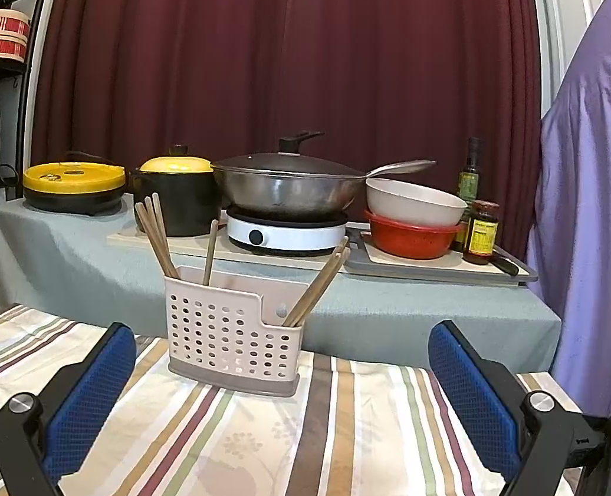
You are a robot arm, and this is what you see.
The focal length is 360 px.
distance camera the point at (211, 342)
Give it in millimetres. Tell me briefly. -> Measured from the camera, the point at (211, 342) is 453mm away.
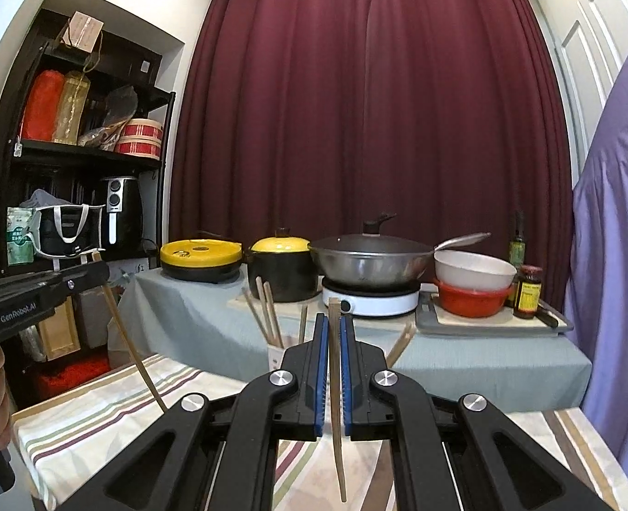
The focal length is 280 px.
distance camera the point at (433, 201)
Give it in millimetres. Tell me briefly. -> Measured from the camera, the point at (433, 201) is 975mm away.
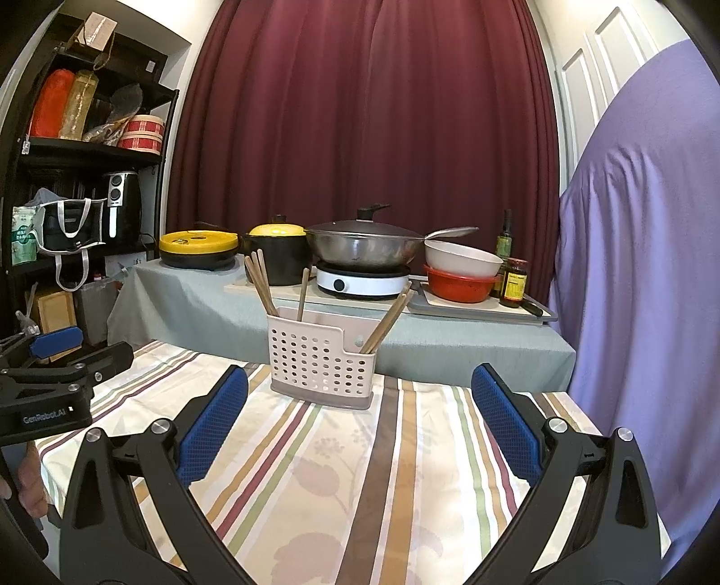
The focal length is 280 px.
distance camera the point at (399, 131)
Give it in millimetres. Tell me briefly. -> Measured from the camera, the point at (399, 131) is 946mm away.
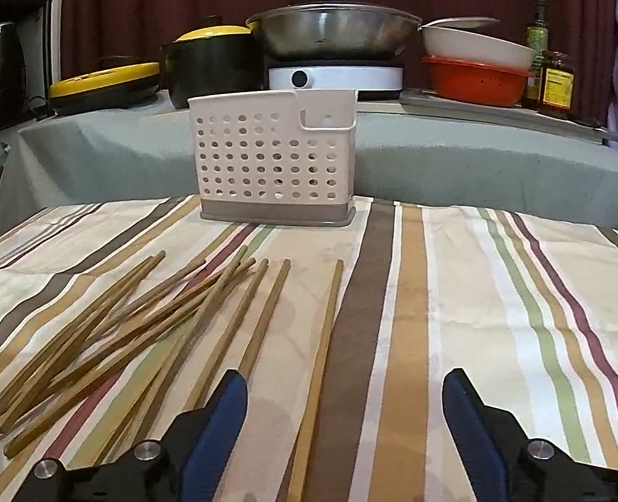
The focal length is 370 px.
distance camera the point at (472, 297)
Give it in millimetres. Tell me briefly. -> Measured from the camera, the point at (472, 297) is 268mm away.
